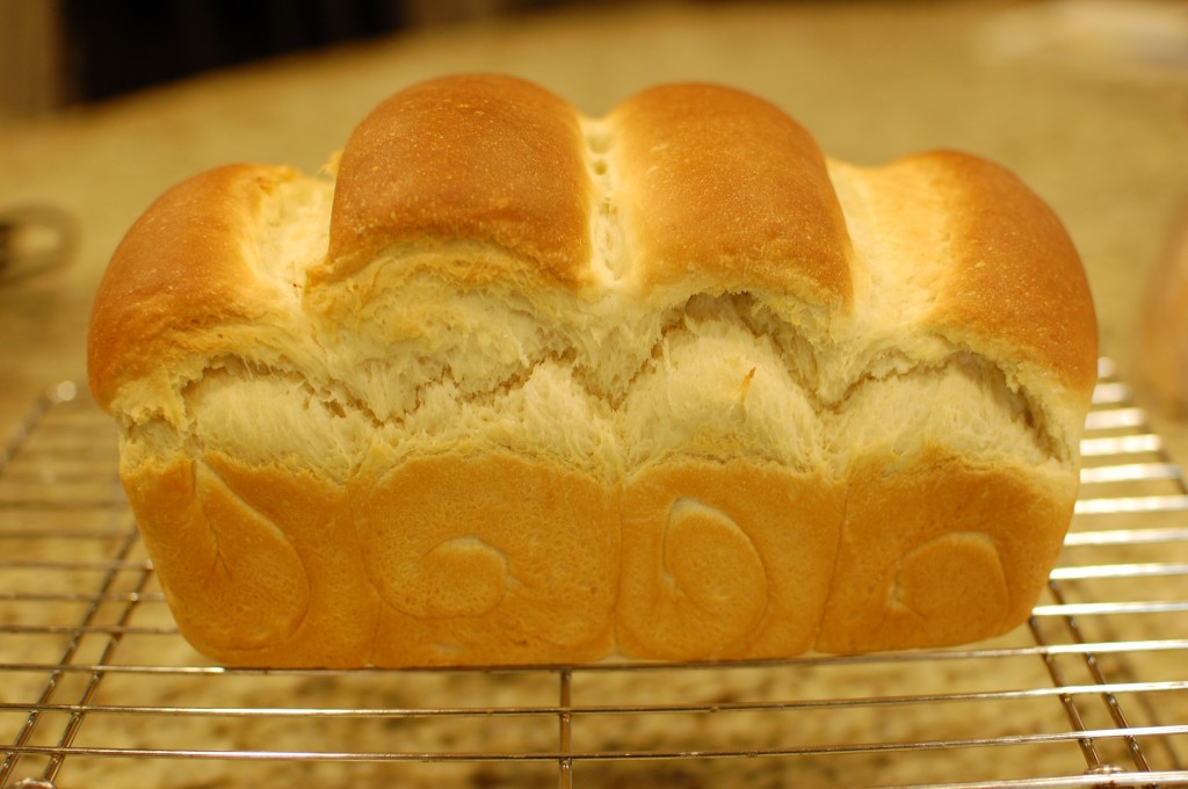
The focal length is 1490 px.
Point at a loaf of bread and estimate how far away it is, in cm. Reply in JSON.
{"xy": [595, 389], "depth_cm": 33.9}
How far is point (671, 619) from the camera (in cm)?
36.0
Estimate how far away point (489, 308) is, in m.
0.328
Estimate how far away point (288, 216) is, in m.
0.368
